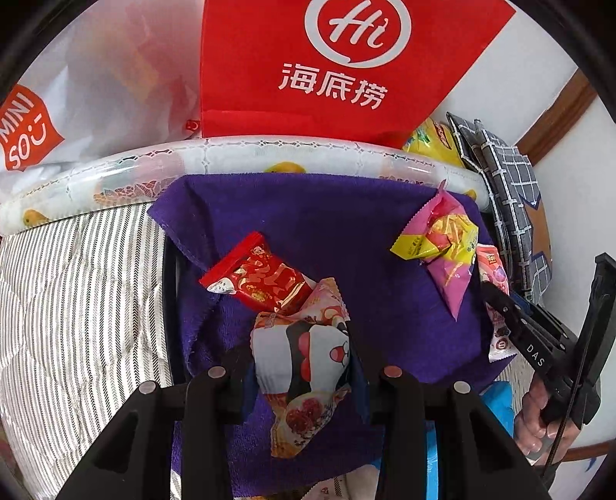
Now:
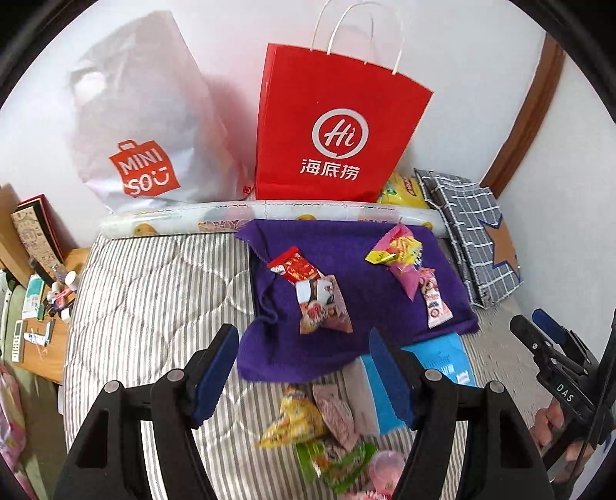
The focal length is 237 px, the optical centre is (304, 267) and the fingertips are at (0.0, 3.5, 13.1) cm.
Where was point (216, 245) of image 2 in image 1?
[127, 229]
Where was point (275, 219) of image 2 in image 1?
[225, 174]
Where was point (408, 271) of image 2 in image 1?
[459, 275]
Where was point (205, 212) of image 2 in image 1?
[101, 174]
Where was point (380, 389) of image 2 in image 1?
out of view
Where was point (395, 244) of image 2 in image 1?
[441, 227]
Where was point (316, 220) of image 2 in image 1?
[305, 173]
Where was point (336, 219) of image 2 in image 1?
[341, 172]
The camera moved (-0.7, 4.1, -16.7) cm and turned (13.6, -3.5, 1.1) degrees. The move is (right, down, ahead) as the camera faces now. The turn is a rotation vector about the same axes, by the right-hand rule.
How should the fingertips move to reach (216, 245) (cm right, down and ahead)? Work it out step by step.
In image 1: (127, 229)
Lens distortion: too large to triangulate
Estimated depth ≈ 33.5 cm
Right of the camera ≈ -13.1 cm
Down from the camera ≈ -3.2 cm
Offset = (right, down, depth) - fingertips = (-13.1, -3.2, 33.5) - (0.0, 3.5, 13.1) = (-13.1, -6.7, 20.4) cm
Between the fingers? no
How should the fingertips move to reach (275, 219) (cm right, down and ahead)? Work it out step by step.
In image 1: (225, 174)
Lens distortion: too large to triangulate
Estimated depth ≈ 33.7 cm
Right of the camera = (x - centre x) · depth / focal length = (275 - 304) · 33.7 / 237 = -4.1 cm
Down from the camera = (y - centre y) · depth / focal length = (219 - 267) · 33.7 / 237 = -6.8 cm
Offset = (right, down, depth) - fingertips = (-4.1, -6.8, 33.7) - (0.0, 3.5, 13.1) = (-4.1, -10.3, 20.6) cm
Between the fingers? no
